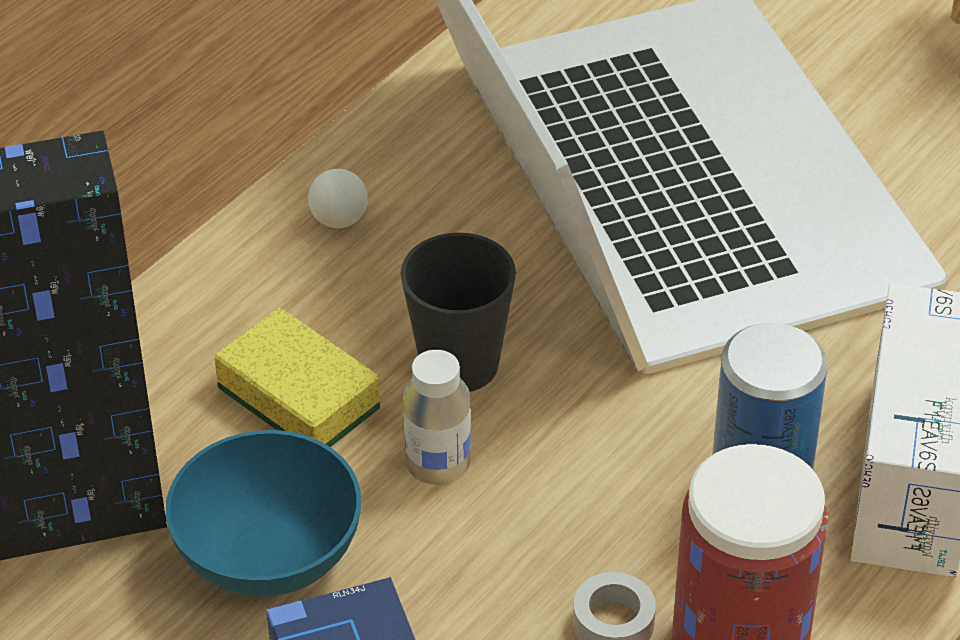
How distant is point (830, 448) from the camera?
5.497 ft

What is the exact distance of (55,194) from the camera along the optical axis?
1416 millimetres

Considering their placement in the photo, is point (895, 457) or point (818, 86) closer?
point (895, 457)

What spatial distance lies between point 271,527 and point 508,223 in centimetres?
32.7

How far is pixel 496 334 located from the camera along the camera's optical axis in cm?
167.8

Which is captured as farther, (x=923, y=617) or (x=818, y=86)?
(x=818, y=86)

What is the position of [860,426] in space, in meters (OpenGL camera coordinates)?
(0.255, -0.071, -1.689)

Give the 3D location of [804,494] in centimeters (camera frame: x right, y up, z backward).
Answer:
(18.8, -10.1, -145.8)

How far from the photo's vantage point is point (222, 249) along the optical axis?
1811 mm

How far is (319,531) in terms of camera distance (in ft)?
5.314

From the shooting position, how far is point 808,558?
145.3 cm

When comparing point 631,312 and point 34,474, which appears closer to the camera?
point 34,474

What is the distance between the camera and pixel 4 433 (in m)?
1.531

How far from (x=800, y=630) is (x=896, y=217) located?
41.7 centimetres

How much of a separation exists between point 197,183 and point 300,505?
1654 mm

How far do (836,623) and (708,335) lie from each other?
9.74 inches

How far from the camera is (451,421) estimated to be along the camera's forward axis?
63.55 inches
